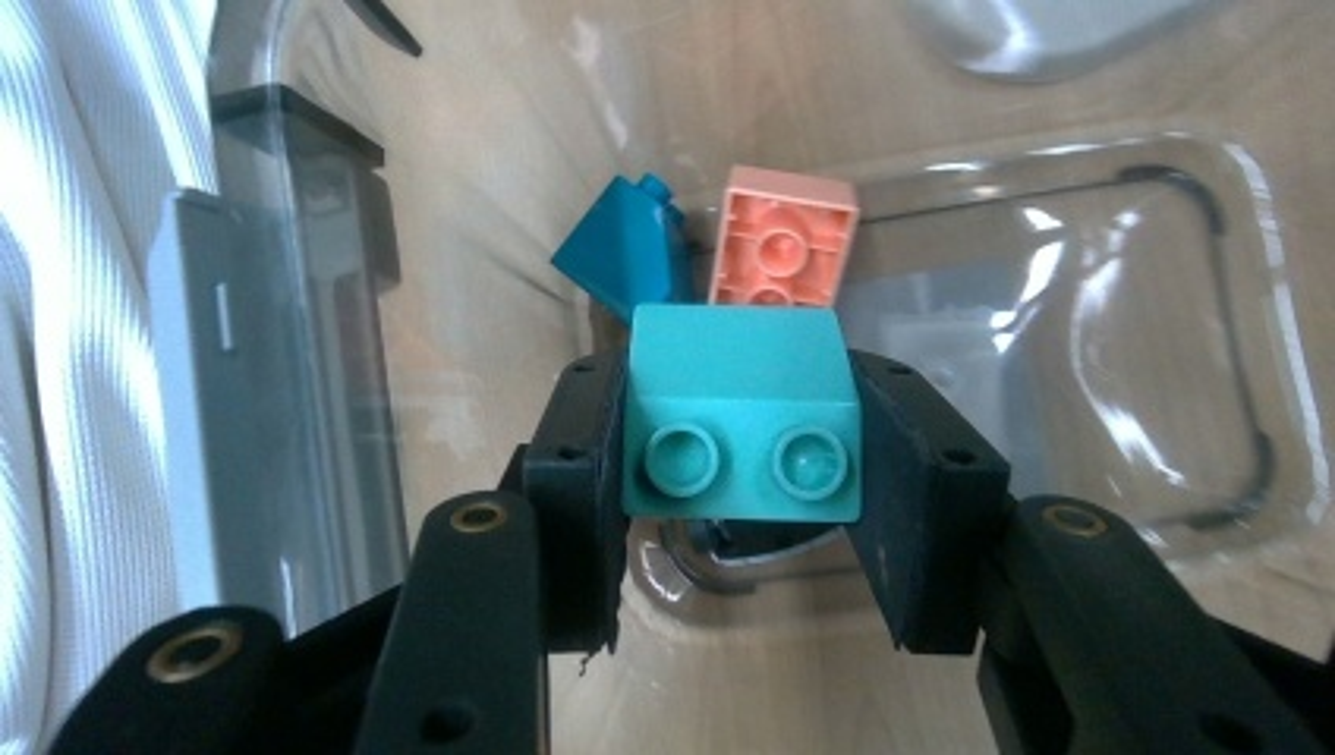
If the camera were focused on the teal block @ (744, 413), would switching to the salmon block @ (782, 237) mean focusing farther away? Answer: yes
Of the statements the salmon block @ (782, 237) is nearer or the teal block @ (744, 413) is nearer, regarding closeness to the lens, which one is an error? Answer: the salmon block is nearer
